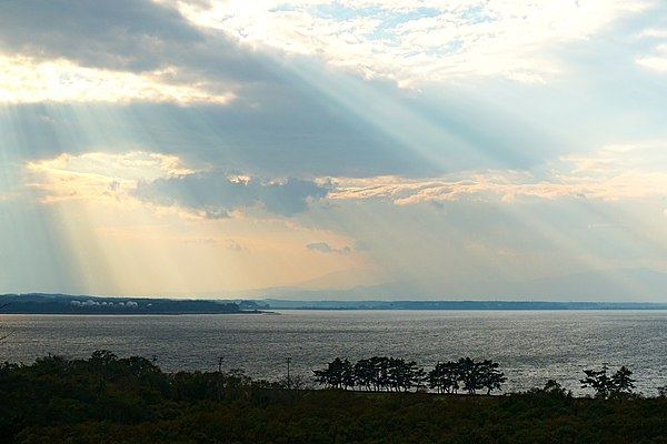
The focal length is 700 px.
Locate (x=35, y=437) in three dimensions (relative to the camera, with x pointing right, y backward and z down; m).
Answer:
(-28.29, -66.50, 20.49)

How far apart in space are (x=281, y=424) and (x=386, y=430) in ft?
36.7

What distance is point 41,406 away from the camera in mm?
78375

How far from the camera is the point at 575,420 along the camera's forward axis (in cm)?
7469

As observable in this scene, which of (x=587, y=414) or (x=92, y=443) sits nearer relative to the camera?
(x=92, y=443)

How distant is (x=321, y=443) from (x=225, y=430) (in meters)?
10.6

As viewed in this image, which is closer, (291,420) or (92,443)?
(92,443)

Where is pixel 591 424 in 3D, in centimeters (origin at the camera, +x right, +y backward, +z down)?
(2659, -7219, 2087)

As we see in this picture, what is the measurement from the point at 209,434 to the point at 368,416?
58.6 ft

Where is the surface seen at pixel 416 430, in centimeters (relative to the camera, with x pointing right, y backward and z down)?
(880, -7456, 2215)

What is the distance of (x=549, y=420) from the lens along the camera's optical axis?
249ft

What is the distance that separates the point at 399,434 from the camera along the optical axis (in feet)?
240

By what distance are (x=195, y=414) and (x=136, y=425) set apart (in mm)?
6596

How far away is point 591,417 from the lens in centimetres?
7600

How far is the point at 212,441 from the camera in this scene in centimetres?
7025

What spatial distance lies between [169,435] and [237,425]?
7.34m

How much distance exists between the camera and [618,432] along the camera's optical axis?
6944 centimetres

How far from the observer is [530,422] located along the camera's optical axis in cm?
7619

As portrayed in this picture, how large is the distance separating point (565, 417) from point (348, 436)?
78.1 feet

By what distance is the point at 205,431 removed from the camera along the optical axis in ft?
240
